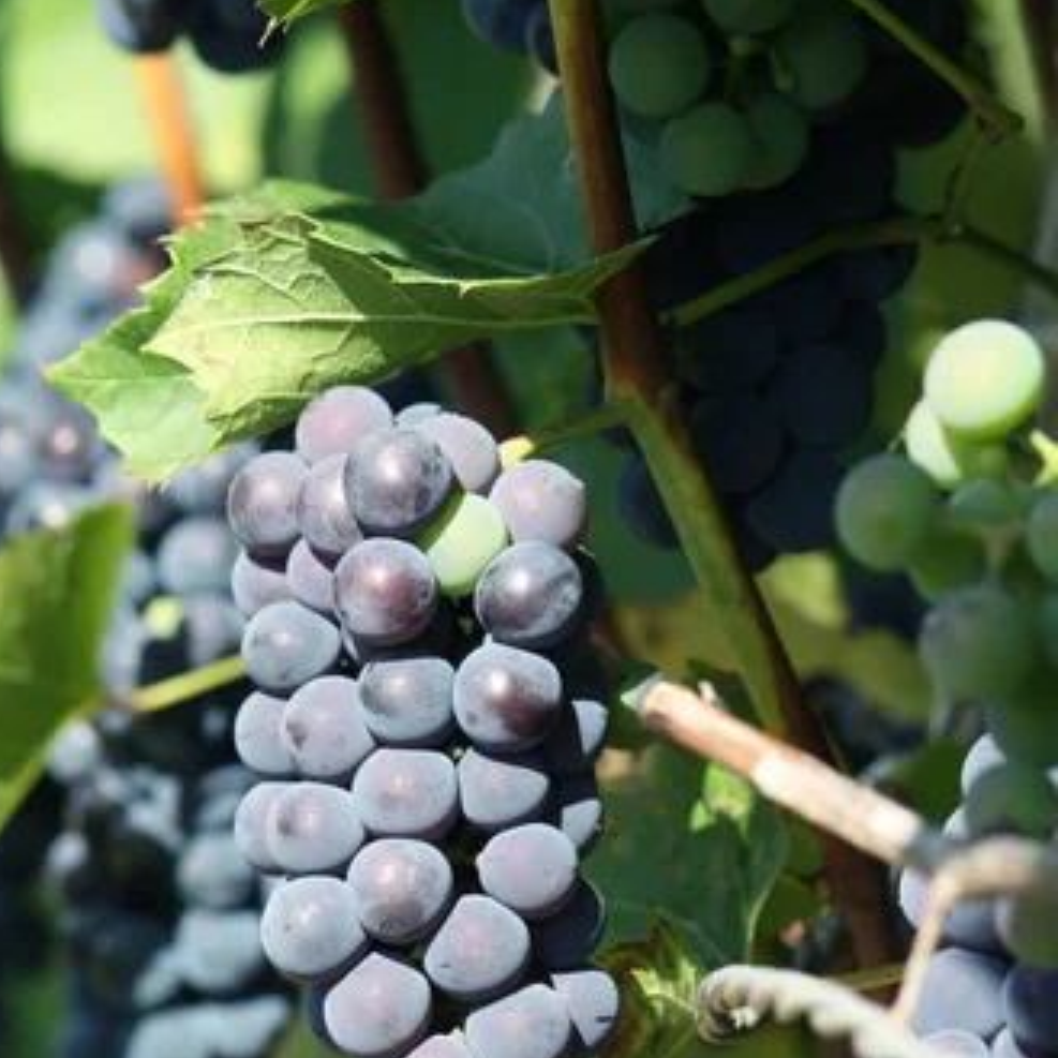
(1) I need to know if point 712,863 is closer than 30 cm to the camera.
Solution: no
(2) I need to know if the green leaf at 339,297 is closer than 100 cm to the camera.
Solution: yes
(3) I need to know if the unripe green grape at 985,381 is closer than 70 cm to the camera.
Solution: yes
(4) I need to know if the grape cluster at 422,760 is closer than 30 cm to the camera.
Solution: no
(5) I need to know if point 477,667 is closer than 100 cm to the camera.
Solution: yes
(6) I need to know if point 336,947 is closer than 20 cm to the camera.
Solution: no
